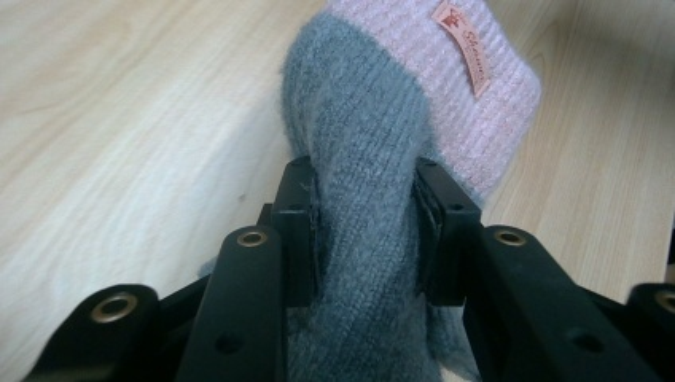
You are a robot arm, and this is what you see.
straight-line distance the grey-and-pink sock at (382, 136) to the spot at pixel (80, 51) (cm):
20.5
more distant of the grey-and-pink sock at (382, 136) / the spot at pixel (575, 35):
spot at pixel (575, 35)
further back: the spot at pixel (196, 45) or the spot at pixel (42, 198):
spot at pixel (196, 45)
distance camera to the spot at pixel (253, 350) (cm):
4.8
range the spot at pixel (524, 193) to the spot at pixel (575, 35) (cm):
15.4
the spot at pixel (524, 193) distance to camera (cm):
20.8
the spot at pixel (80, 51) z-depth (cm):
19.5
